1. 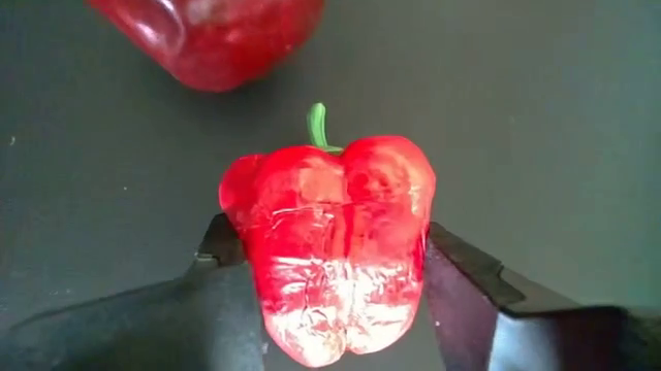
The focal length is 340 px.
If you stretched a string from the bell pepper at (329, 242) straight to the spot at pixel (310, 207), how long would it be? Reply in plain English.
They're about 0.011 m apart.
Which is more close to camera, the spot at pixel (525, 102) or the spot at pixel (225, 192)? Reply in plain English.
The spot at pixel (225, 192), I think.
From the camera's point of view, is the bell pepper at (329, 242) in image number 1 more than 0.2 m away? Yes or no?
no
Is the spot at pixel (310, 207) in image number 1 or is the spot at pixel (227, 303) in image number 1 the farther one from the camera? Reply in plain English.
The more distant is the spot at pixel (310, 207) in image number 1.
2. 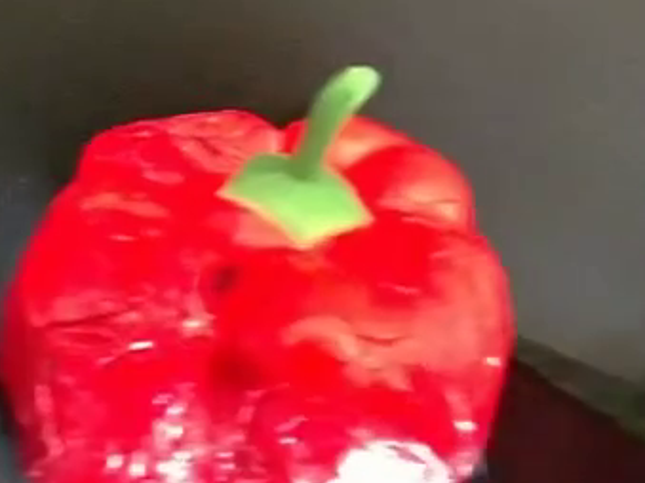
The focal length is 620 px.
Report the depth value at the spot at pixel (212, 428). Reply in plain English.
It's roughly 0.074 m from the lens.
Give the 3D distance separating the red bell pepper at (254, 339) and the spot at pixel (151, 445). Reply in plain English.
roughly 0.019 m
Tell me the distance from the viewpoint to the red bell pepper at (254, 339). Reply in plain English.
The camera is 0.071 m from the red bell pepper at (254, 339).
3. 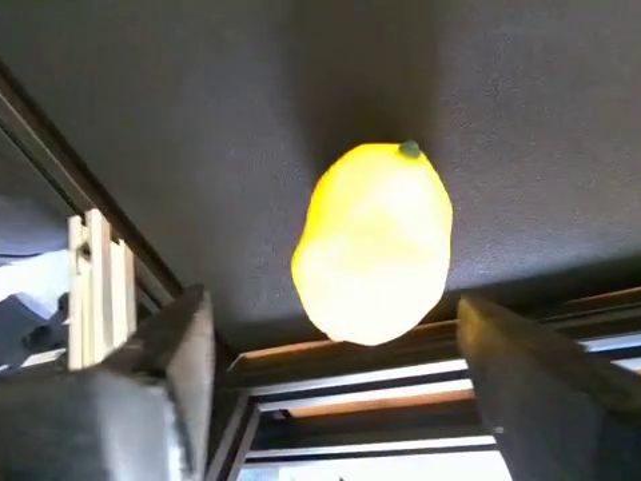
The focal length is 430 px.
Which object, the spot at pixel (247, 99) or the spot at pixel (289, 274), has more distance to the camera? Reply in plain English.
The farther one is the spot at pixel (289, 274).
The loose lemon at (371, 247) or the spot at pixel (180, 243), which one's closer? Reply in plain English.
The loose lemon at (371, 247) is closest.
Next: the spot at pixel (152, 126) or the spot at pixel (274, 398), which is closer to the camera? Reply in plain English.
Looks like the spot at pixel (152, 126).
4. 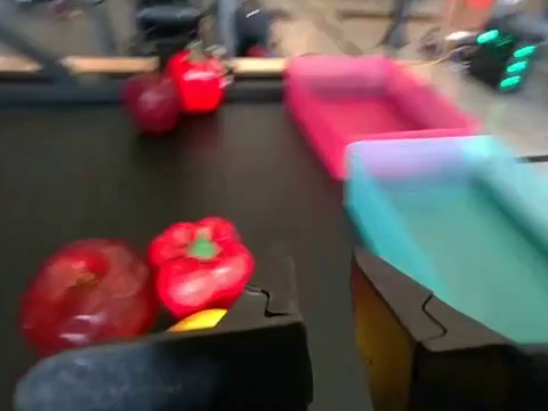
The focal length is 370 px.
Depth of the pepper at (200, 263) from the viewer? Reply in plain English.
It's about 0.252 m away.
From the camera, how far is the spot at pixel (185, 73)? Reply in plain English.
It's about 0.521 m away.
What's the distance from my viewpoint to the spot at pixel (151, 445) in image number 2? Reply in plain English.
About 0.073 m.
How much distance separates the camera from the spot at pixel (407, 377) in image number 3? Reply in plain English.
It's 0.194 m away.
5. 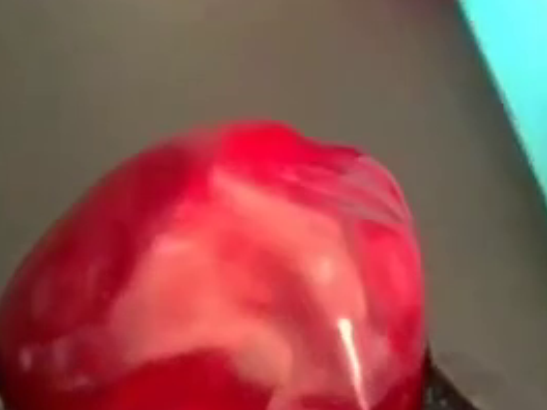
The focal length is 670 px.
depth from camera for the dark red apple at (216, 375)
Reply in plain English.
0.080 m.
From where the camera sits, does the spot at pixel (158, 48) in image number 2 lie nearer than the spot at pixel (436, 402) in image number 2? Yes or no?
no
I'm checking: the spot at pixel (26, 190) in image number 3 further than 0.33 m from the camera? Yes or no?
no
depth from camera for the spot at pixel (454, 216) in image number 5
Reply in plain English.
Approximately 0.261 m.
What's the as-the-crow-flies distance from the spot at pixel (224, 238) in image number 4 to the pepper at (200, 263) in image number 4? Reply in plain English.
Close to 0.028 m.
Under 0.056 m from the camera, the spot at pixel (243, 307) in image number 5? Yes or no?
no
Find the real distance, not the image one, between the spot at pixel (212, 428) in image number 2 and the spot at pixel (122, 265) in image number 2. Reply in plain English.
0.023 m or so.
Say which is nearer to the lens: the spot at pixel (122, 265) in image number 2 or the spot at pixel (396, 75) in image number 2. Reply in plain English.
Should be the spot at pixel (122, 265) in image number 2.
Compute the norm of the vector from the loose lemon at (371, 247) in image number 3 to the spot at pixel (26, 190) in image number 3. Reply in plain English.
0.165 m
